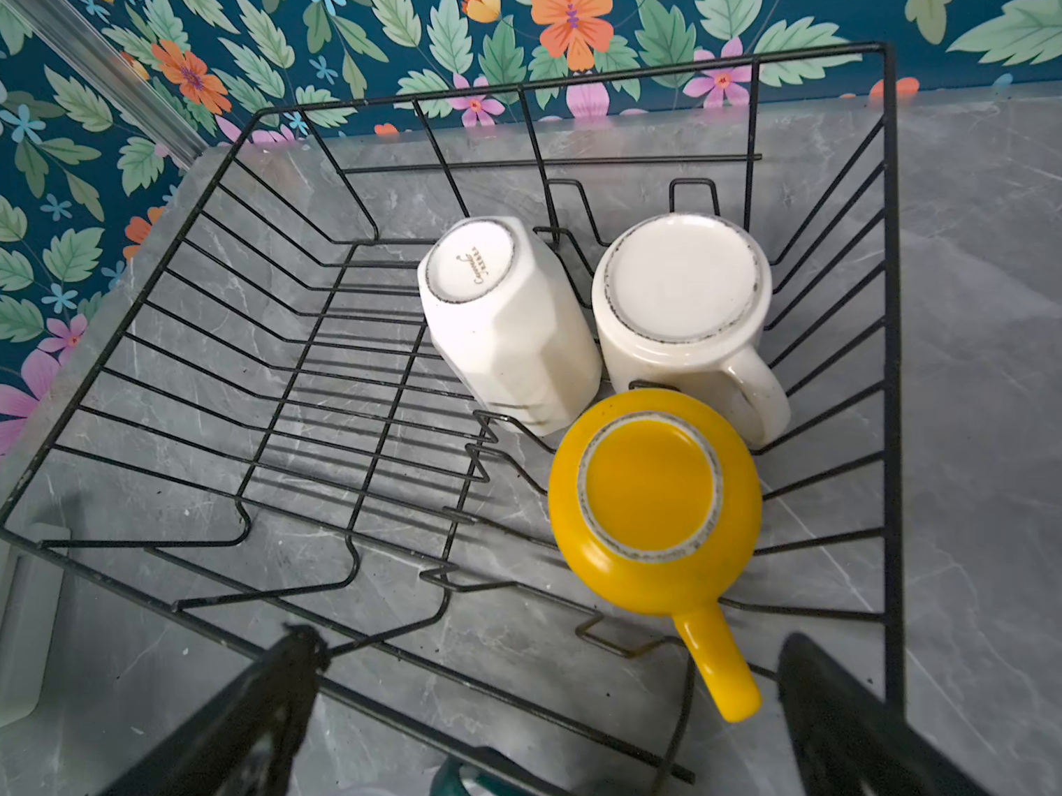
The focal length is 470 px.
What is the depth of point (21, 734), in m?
0.35
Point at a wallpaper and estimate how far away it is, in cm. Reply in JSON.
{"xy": [3, 189], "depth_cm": 53.5}
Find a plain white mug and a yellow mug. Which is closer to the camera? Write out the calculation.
Plain white mug: at (683, 274), depth ≈ 21.9 cm
Yellow mug: at (655, 483), depth ≈ 16.8 cm
Comparison: 16.8 < 21.9
Closer: yellow mug
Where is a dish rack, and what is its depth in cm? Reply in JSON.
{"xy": [357, 451], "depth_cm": 34.9}
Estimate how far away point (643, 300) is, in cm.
21.9
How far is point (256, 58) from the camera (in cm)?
52.5
